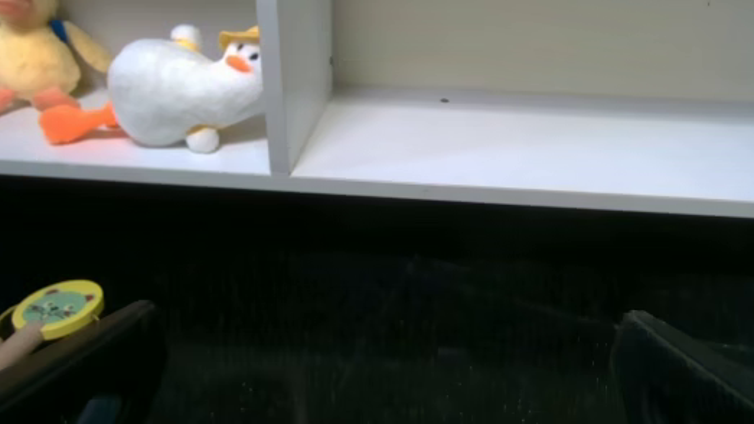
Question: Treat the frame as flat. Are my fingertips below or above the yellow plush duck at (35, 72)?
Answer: below

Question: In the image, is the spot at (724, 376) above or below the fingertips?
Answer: below

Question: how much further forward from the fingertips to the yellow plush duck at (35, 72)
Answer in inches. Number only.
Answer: 11.4

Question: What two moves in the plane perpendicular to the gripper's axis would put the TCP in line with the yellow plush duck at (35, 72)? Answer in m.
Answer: left 0.291 / down 0.037

